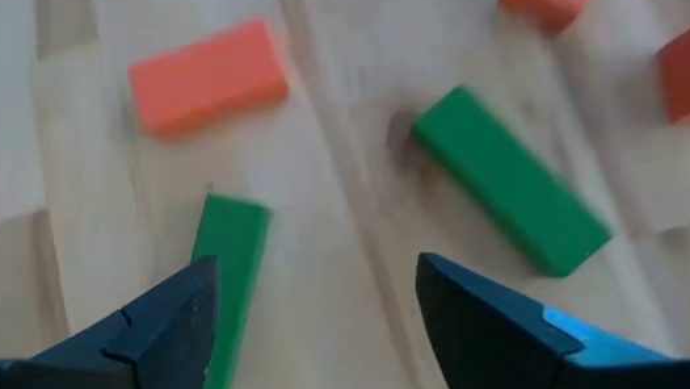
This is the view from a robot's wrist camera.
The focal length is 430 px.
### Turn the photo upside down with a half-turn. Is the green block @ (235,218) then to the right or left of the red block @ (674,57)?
right

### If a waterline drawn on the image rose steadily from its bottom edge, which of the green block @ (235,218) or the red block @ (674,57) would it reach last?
the red block

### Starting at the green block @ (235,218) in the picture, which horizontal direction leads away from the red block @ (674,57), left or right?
left

